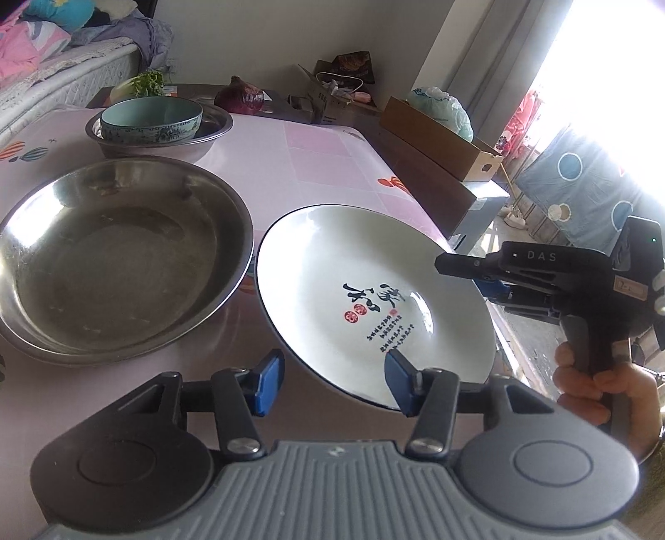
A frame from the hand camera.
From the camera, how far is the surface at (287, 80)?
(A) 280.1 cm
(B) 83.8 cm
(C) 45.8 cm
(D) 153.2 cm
D

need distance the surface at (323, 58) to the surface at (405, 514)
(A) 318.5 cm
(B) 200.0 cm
B

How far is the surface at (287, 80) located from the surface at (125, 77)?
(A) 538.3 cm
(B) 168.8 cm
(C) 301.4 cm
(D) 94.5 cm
D

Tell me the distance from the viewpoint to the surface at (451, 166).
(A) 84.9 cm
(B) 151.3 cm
A

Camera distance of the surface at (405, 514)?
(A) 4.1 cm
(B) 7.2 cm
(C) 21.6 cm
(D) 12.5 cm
A

